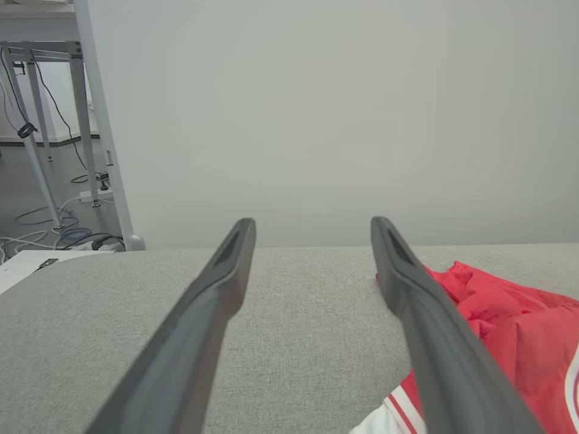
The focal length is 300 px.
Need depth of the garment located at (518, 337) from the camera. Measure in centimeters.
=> 23.4 centimeters
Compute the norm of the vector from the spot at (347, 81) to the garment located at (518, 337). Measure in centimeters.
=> 49.4 centimeters
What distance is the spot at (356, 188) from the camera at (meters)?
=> 0.658 meters
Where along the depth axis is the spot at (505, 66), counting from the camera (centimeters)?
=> 53.1 centimeters
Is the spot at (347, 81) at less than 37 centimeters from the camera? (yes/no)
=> no
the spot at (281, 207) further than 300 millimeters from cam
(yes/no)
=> yes
